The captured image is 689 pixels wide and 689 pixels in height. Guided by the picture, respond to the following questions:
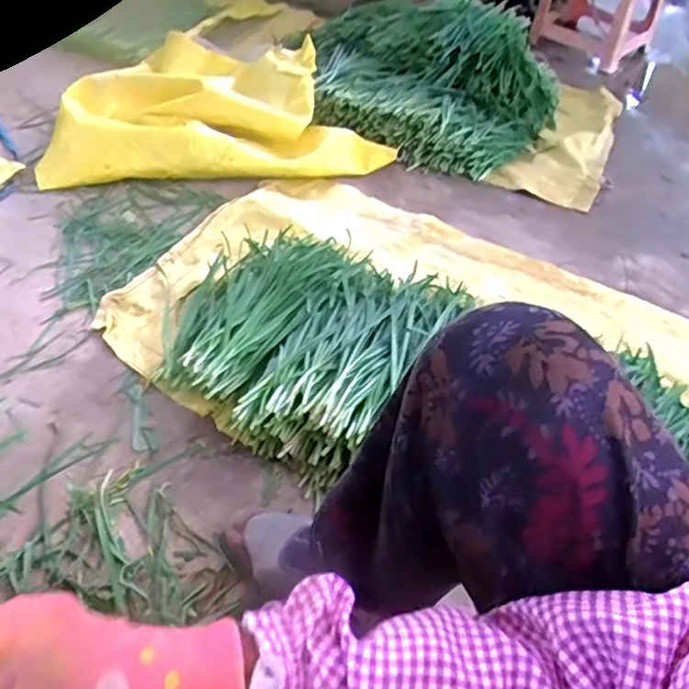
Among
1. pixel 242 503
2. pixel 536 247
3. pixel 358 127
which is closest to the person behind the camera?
pixel 242 503

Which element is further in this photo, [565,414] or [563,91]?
[563,91]

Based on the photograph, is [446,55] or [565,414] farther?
[446,55]

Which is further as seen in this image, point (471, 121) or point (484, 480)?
point (471, 121)

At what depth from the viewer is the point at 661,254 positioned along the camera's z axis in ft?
3.83

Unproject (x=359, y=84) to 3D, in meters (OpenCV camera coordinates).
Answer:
(0.031, -0.535, 1.324)

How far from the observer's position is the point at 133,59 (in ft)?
4.81

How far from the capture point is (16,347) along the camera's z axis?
90.8cm

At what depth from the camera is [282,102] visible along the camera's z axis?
1305 mm

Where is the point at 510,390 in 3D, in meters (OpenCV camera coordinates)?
(0.083, 0.023, 0.323)

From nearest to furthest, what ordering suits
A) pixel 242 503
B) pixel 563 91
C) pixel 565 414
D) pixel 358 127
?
pixel 565 414, pixel 242 503, pixel 358 127, pixel 563 91

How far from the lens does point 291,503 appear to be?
0.78 meters

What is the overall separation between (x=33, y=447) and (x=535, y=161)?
1075 millimetres

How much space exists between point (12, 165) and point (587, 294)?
1.07 meters

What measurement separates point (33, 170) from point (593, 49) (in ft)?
4.41

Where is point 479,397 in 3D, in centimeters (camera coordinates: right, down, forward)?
(6.9, 2.7, 32.9)

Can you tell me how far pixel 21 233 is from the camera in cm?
106.7

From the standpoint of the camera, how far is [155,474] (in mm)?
798

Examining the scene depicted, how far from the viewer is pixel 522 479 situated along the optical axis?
328mm

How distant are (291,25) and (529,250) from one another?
881 millimetres

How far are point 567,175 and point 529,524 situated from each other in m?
1.10

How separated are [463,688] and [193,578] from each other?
48.5 cm

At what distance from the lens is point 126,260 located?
1039mm
